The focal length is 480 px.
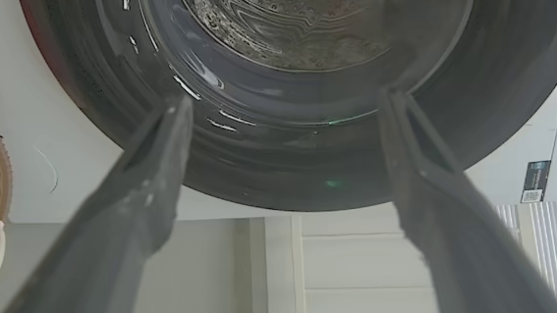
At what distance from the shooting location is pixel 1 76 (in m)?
0.530

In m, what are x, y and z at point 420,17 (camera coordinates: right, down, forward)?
(0.139, -0.135, 0.454)

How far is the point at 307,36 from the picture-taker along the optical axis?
512 mm

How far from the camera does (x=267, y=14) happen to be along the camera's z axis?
0.503 m

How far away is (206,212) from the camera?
615 mm

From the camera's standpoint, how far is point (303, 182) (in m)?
0.534

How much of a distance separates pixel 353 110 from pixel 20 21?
1.176 feet

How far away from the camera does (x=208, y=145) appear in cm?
52.1

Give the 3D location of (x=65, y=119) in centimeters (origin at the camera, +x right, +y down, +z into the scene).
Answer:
(-24.6, -4.4, 56.3)

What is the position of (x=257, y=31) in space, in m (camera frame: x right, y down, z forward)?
(-0.023, -0.136, 0.517)

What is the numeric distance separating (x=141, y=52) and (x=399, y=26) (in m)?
0.260

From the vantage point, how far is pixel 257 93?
55.1 cm

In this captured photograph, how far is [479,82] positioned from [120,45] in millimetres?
346

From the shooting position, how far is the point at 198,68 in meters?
0.521

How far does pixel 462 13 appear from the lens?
1.402ft
